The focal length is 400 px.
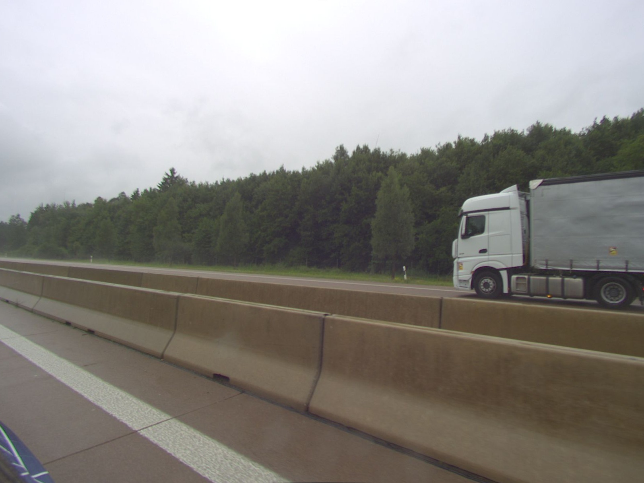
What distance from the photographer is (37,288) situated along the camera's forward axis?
9404 millimetres

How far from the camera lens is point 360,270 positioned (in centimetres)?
5104

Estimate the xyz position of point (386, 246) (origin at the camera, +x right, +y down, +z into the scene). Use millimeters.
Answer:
(5870, 459, 36405)

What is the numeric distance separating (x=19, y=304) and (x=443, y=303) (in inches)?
460

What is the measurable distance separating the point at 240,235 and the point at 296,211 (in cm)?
1070

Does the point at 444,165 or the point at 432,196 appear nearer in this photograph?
the point at 432,196

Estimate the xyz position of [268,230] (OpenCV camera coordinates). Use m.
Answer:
(-8.27, -1.60, 61.88)

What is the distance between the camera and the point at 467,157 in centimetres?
5335

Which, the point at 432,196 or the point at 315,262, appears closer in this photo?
the point at 432,196

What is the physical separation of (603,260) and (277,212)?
5337cm

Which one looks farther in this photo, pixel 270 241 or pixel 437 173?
pixel 270 241

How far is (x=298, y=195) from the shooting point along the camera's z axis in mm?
65771

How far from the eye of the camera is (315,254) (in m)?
59.5

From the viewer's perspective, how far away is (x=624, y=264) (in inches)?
457

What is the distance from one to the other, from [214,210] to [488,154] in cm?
4916

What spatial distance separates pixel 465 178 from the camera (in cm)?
4623

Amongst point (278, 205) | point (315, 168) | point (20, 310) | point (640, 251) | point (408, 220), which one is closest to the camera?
point (20, 310)

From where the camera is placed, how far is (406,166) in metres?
50.5

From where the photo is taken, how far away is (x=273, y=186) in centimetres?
7467

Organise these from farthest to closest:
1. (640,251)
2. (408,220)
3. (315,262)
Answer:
(315,262)
(408,220)
(640,251)

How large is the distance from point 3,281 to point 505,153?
4568 cm

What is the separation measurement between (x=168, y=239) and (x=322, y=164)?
92.2 feet

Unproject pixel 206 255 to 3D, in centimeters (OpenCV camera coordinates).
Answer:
(-2049, 248, 7128)
